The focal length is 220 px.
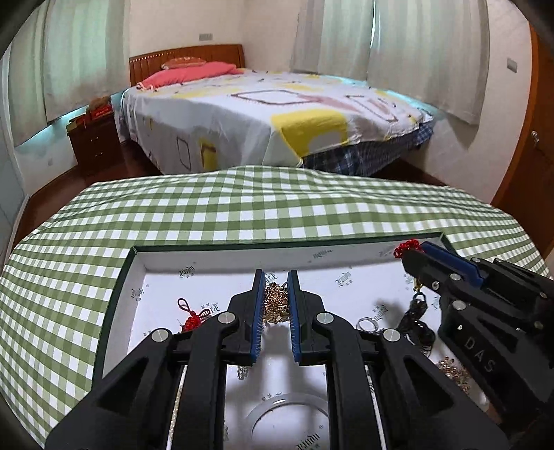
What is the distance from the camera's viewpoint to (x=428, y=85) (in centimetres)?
92.1

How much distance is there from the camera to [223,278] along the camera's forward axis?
0.621 feet

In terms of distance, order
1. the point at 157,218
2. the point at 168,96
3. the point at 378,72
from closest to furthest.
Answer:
the point at 157,218
the point at 168,96
the point at 378,72

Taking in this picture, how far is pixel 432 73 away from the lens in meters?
0.855

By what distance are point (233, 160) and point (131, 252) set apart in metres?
0.331

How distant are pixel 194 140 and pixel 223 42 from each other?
2.294 meters

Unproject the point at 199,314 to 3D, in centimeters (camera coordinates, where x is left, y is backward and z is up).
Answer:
(6.5, -16.1, -7.5)

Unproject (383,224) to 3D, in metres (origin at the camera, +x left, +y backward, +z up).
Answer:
(-0.134, -0.248, 0.001)

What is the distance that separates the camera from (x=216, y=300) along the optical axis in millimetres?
173

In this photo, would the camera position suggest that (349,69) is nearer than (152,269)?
No

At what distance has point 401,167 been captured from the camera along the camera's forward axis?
4.740ft

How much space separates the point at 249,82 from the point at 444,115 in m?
1.310

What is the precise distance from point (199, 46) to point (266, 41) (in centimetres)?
72.9

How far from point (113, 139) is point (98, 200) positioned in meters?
1.622

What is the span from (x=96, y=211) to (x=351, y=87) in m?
1.446

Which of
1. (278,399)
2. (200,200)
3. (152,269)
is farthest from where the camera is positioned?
(200,200)

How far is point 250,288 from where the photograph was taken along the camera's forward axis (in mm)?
185

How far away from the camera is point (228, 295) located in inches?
6.98

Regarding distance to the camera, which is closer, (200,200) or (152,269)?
(152,269)

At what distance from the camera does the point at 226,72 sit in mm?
1580

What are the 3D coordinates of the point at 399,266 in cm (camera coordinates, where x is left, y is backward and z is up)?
(-13.2, -20.3, -4.5)

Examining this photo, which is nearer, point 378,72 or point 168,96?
point 168,96

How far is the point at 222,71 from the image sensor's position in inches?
60.54
